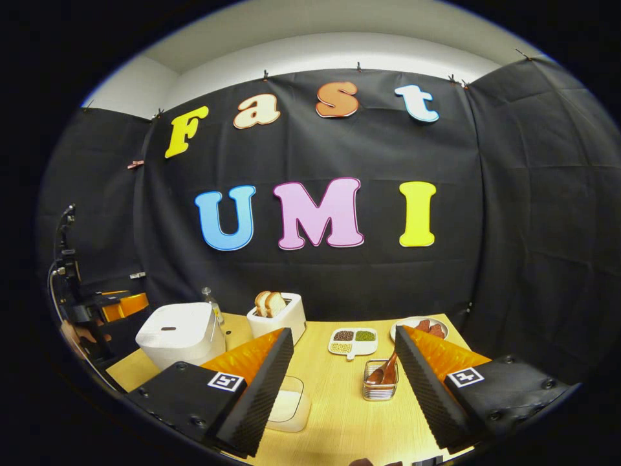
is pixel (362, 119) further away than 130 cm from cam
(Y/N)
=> N.
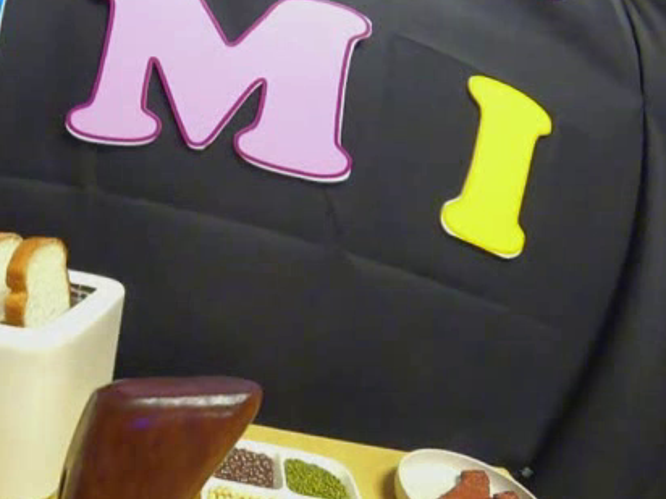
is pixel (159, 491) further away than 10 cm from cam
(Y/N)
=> N.
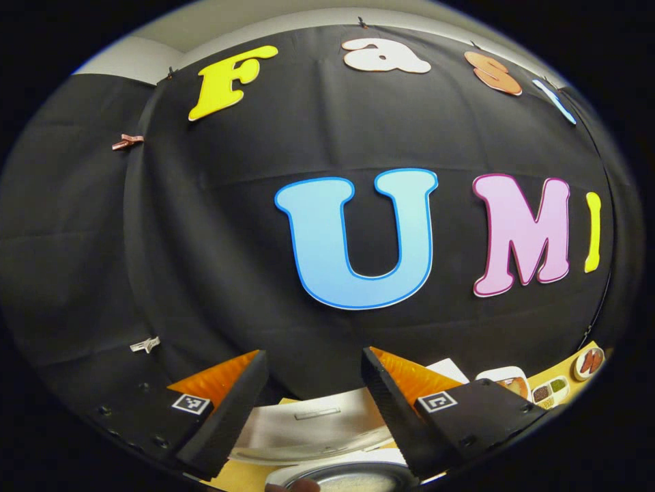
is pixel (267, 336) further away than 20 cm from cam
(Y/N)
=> Y.
